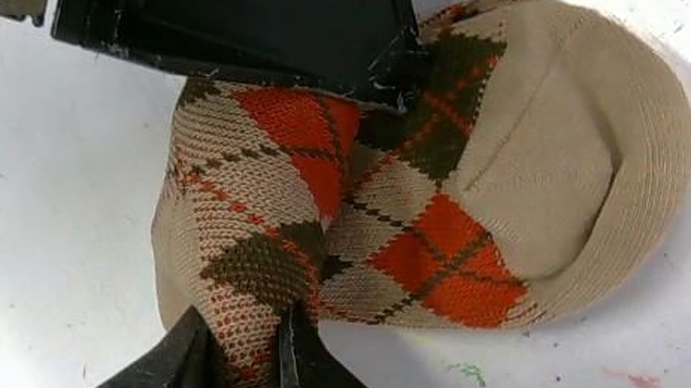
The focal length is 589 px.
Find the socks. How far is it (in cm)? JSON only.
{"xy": [422, 205], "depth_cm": 14.4}
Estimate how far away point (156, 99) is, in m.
0.201
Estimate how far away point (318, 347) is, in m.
0.108
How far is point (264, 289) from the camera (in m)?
0.120
